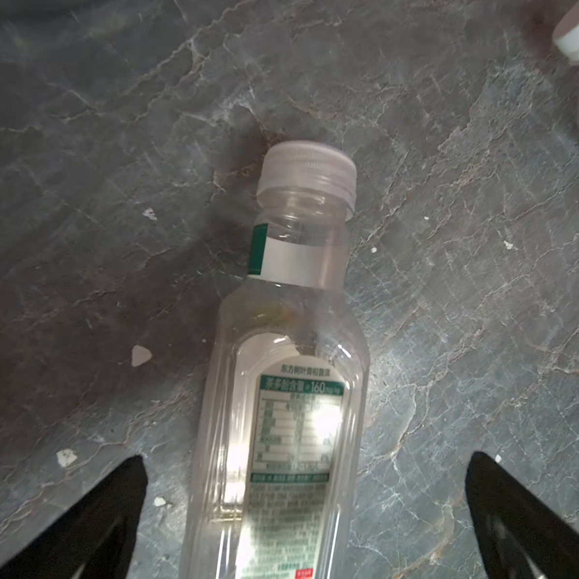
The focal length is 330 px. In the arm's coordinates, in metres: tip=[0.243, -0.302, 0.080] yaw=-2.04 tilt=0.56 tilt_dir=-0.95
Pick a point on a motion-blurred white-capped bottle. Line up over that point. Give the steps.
Motion-blurred white-capped bottle: pixel (278, 439)
Going straight down, the gripper lands at: (293, 458)
Error right in the picture: about -0.005 m
Error up in the picture: about 0.006 m
Picture right, in the arm's axes = (cos(yaw), sin(yaw)) = (cos(-2.04), sin(-2.04)) = (-0.452, -0.892)
Picture up, in the arm's axes = (-sin(yaw), cos(yaw)) = (0.892, -0.452)
Move = error right * picture right + error up * picture up = -0.005 * (-0.452, -0.892) + 0.006 * (0.892, -0.452) = (0.008, 0.002) m
Target = tip + move = (0.243, -0.302) + (0.008, 0.002) = (0.251, -0.300) m
Distance to move = sqrt(0.008^2 + 0.002^2) = 0.008 m
Already lined up (within 0.02 m)? 0.008 < 0.02, so yes
